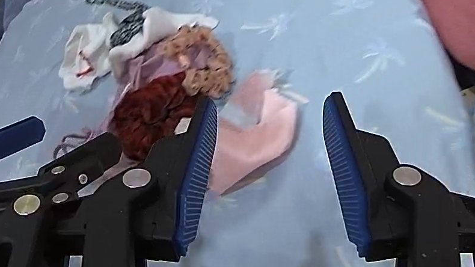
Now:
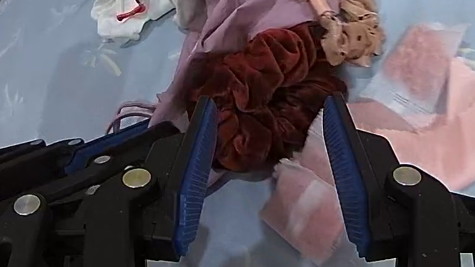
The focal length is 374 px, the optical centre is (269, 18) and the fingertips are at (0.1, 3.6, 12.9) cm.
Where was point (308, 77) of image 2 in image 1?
[183, 102]
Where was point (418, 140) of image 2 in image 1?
[239, 136]
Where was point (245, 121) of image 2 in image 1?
[148, 128]
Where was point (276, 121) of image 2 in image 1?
[165, 130]
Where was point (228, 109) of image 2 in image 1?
[139, 122]
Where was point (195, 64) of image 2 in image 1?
[122, 100]
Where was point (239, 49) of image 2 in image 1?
[143, 87]
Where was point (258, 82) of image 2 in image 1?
[156, 103]
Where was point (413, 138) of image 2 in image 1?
[238, 135]
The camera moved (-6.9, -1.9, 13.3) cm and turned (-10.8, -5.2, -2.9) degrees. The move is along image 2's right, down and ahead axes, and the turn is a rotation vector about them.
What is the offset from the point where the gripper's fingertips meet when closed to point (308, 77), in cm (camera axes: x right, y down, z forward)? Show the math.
Match in image 1: (183, 102)
Lens distortion: too large to triangulate
Estimated depth ≈ 17.9 cm
Right of the camera = (x − centre x) × depth ÷ focal length = (308 − 269) × 17.9 ÷ 374 = 1.9 cm
Down from the camera = (y − centre y) × depth ÷ focal length = (77 − 18) × 17.9 ÷ 374 = 2.8 cm
Offset = (right, down, depth) − fingertips = (1.9, 2.8, 17.9) − (0.1, 3.6, 12.9) = (1.8, -0.8, 5.0) cm
Would closing now pinch that exact spot? no
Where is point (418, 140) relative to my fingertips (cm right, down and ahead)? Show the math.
Match in image 1: (239, 136)
Lens distortion: too large to triangulate
Estimated depth ≈ 15.0 cm
Right of the camera ≈ 6.6 cm
Down from the camera ≈ 5.4 cm
Offset = (right, down, depth) − fingertips = (6.6, 5.4, 15.0) − (0.1, 3.6, 12.9) = (6.5, 1.8, 2.1) cm
Would closing now pinch that exact spot? no
